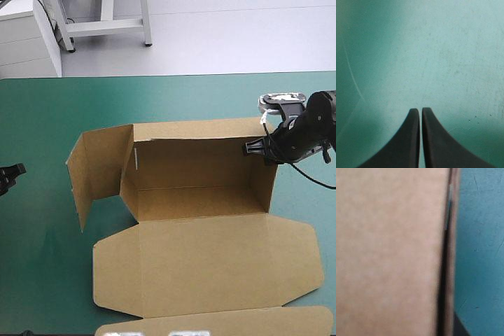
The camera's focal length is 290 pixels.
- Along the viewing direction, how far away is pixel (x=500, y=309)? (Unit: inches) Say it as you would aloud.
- Eleven inches.
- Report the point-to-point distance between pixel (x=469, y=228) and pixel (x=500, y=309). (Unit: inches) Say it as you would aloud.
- Three inches.
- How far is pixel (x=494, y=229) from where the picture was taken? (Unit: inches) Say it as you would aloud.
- Eleven inches.
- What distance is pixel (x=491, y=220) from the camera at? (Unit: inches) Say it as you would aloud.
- Eleven inches.
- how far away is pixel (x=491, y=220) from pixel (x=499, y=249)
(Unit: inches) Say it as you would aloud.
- One inch.
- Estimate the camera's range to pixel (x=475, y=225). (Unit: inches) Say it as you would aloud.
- Eleven inches.
